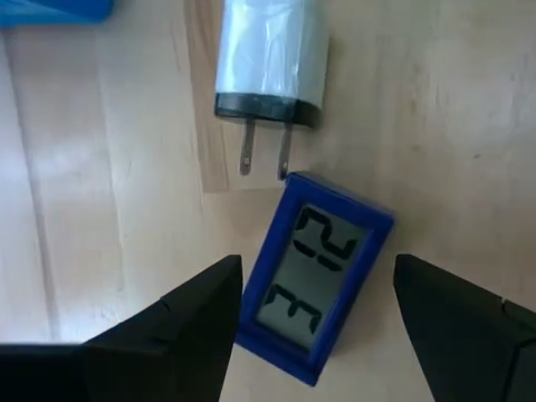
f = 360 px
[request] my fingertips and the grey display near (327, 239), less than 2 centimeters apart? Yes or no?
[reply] yes
